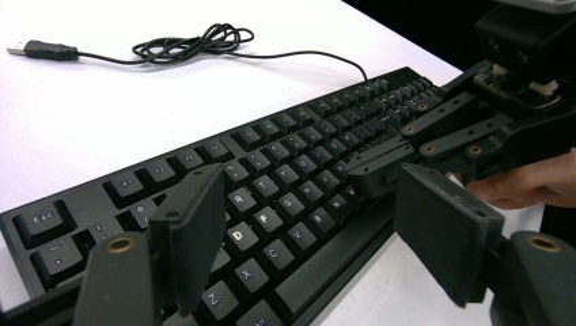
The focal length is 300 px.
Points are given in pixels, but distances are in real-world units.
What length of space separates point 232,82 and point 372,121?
140mm

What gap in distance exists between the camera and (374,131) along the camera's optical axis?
260 millimetres

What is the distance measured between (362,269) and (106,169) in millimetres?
173

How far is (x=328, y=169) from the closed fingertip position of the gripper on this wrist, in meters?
0.104

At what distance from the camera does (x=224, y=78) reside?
29.2cm

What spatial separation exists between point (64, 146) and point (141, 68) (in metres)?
0.109

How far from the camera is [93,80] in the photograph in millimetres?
235

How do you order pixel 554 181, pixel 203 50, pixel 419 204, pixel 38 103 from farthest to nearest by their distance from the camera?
pixel 203 50 → pixel 38 103 → pixel 554 181 → pixel 419 204

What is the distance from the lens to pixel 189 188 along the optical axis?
8.1 cm

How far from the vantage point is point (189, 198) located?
0.075 meters

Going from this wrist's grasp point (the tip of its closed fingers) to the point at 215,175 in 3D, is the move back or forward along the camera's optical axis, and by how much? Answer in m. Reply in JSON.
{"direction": "back", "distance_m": 0.022}

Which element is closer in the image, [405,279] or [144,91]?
[405,279]

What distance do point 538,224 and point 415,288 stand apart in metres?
0.181

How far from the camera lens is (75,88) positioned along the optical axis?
22.4 cm

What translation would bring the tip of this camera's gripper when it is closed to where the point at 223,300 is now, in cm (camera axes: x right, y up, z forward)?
(-3.9, -5.6, 1.9)

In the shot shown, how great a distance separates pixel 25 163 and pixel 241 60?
218mm

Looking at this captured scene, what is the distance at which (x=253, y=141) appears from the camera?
0.671 ft

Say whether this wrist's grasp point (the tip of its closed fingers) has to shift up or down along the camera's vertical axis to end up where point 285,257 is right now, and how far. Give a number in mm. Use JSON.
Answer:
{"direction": "down", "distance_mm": 43}

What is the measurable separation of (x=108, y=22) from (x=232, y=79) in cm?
14.6

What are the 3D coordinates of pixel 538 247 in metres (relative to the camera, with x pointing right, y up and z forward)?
(0.053, -0.018, 0.062)

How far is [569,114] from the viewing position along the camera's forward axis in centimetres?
14.6

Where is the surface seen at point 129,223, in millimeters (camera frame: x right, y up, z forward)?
(-78, -30, 146)

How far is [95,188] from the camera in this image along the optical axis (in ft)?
0.499

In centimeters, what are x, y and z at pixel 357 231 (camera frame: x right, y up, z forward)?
(4.4, -4.3, 18.3)

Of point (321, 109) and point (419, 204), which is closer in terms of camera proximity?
point (419, 204)

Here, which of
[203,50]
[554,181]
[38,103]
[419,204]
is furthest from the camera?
[203,50]

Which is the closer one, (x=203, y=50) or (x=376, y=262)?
(x=376, y=262)
